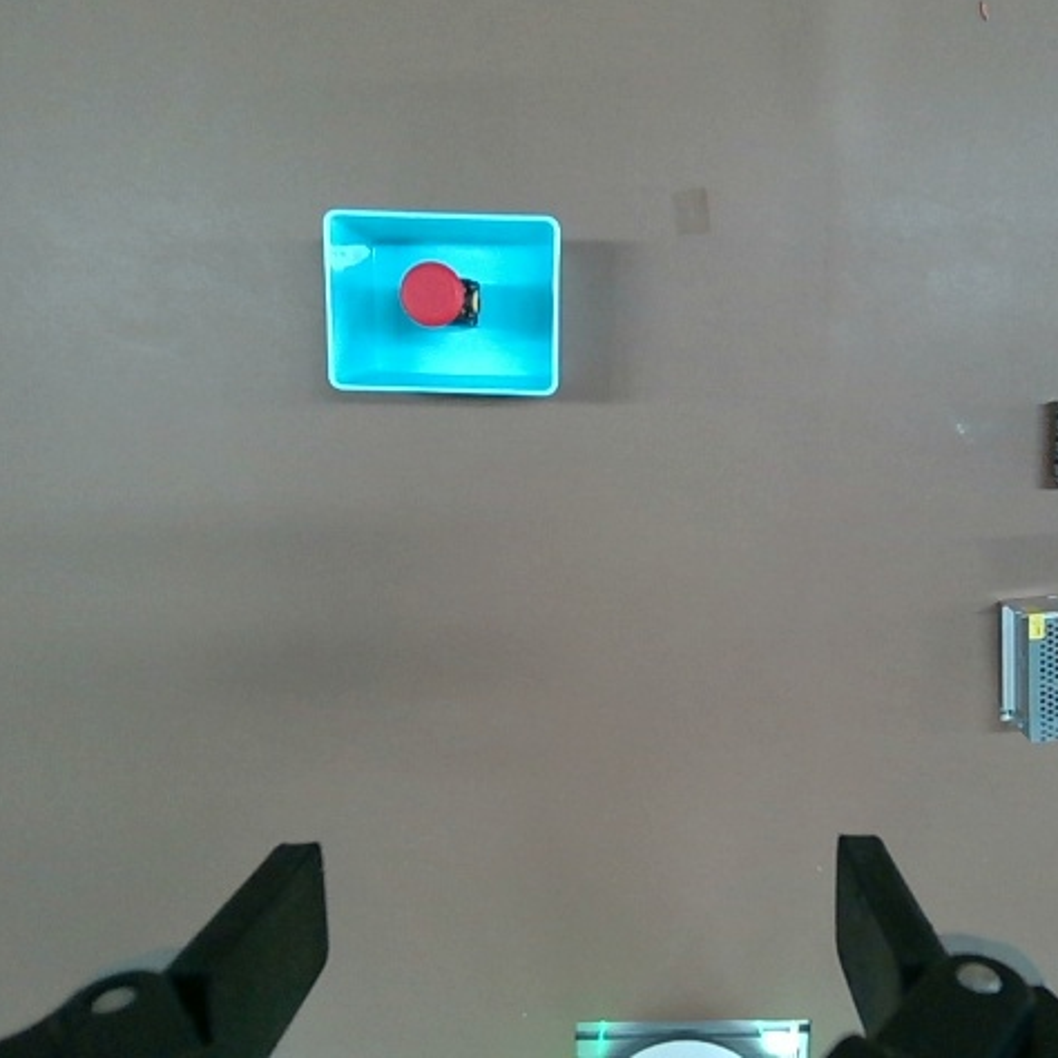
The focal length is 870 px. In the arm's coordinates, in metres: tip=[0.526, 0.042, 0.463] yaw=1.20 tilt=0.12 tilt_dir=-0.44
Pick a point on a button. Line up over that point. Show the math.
Button: at (434, 293)
Where the gripper would land: (631, 484)
Gap right in the picture ≈ -0.114 m
Gap up in the picture ≈ 0.131 m
Picture right, in the arm's axes = (cos(yaw), sin(yaw)) = (cos(1.20), sin(1.20)) = (0.362, 0.932)
Picture up, in the arm's axes = (-sin(yaw), cos(yaw)) = (-0.932, 0.362)
Move = gap right * picture right + gap up * picture up = -0.114 * (0.362, 0.932) + 0.131 * (-0.932, 0.362) = (-0.163, -0.059) m
Goal = tip + move = (0.526, 0.042) + (-0.163, -0.059) = (0.363, -0.017) m
Length of the move = sqrt((-0.163)^2 + (-0.059)^2) = 0.173 m
Already lined up (within 0.02 m)? 0.173 >= 0.02, so no
